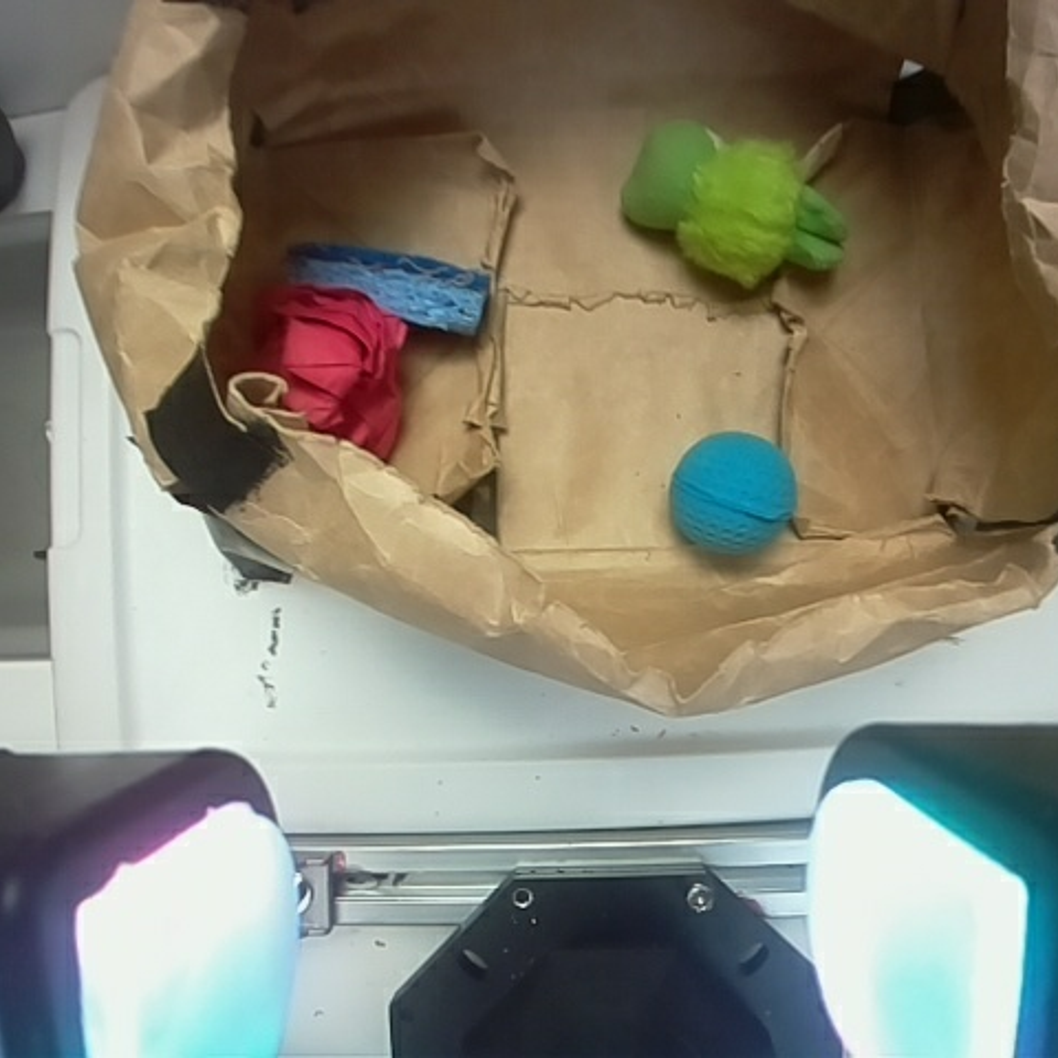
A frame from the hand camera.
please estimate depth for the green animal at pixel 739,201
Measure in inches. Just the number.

8.8

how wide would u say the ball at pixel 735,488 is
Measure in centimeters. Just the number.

3.9

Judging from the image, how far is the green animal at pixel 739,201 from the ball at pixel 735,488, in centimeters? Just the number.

9.0

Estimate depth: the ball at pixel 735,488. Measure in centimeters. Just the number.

22.3

